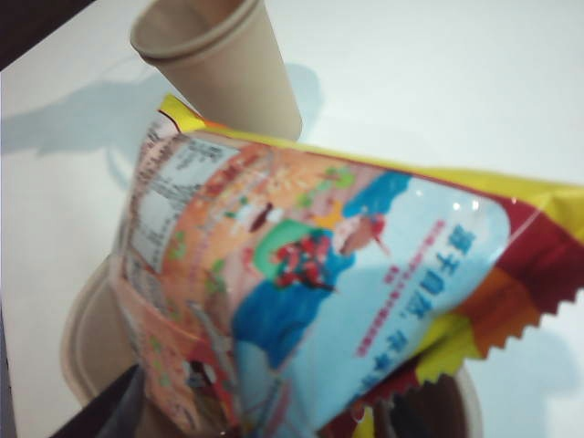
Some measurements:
How far away along the pointing direction is the cup @ (x=213, y=47) from the gripper fingertips? Roughly is fine.
Answer: Something like 6 inches.
Relative to where the hand is now, is the cup @ (x=213, y=47) left or right?
Answer: Left, I think.
How far do you have to raise or lower the gripper, in its own frame, to point straight at the cup @ (x=213, y=47)? Roughly is fine.
Answer: Should be 2 inches up.
